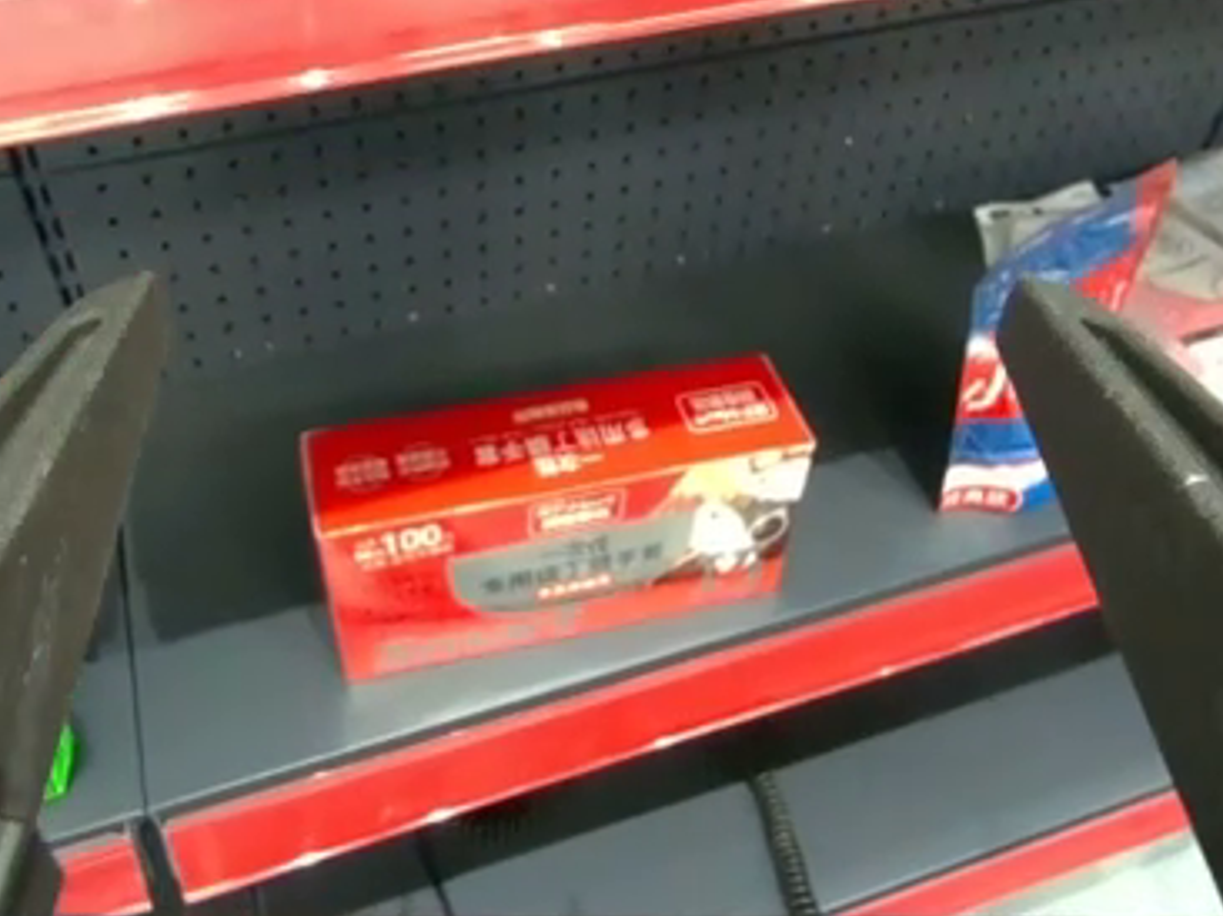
The estimated length of the red box is 23.8 cm.
